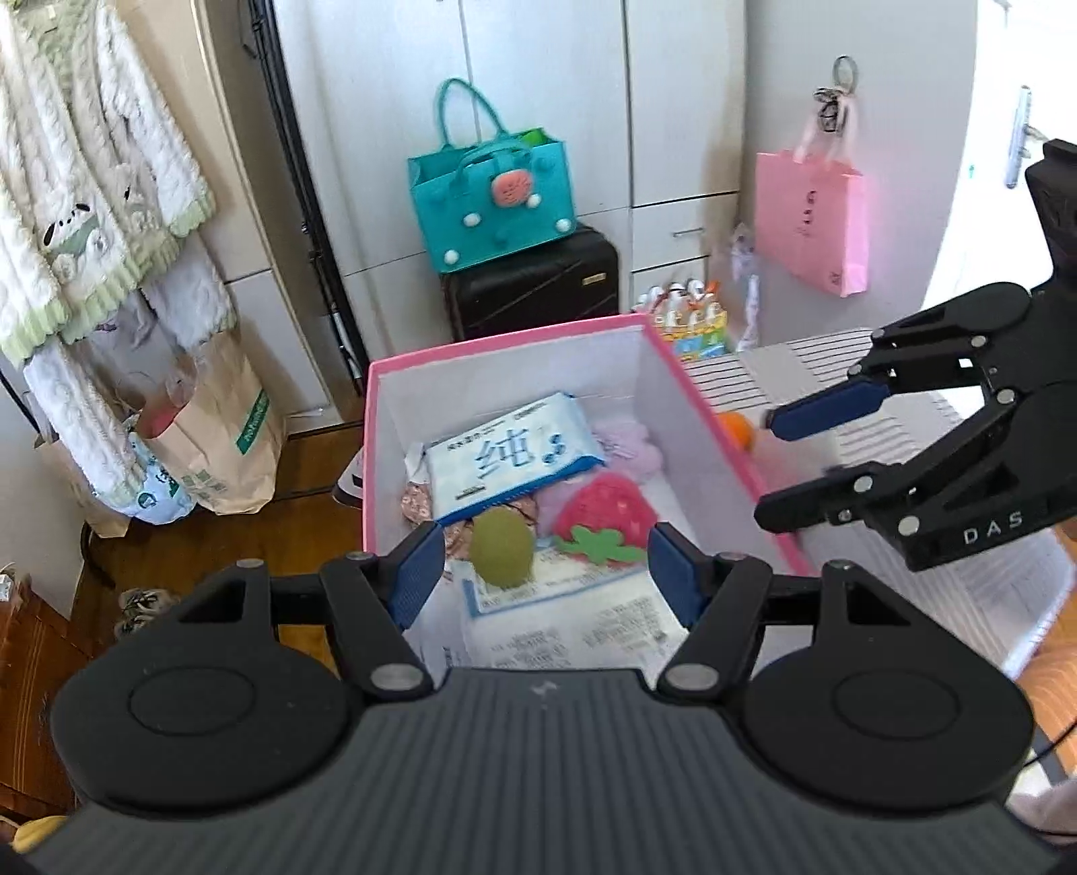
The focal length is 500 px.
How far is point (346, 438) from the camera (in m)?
1.337
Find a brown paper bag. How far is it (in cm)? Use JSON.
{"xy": [222, 445], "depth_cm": 90.4}
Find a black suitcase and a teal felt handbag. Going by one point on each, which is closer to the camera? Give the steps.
Black suitcase: pixel (563, 281), depth ≈ 96.6 cm
Teal felt handbag: pixel (491, 198), depth ≈ 84.9 cm
Depths: 84.9 < 96.6
Closer: teal felt handbag
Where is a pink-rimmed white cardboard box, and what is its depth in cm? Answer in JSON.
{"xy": [614, 363], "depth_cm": 38.7}
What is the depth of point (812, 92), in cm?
82.8
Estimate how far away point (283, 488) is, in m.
1.204
